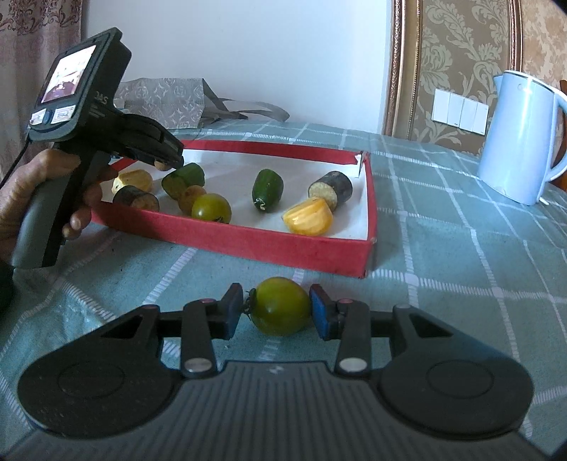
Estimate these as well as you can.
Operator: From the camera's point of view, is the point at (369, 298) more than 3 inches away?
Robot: yep
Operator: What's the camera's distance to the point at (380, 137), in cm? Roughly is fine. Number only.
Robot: 55
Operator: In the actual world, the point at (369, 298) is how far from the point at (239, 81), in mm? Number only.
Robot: 790
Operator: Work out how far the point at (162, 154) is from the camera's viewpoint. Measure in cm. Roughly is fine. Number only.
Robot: 21
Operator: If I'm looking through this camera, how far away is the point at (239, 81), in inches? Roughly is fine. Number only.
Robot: 29
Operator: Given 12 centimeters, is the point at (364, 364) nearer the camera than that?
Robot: yep
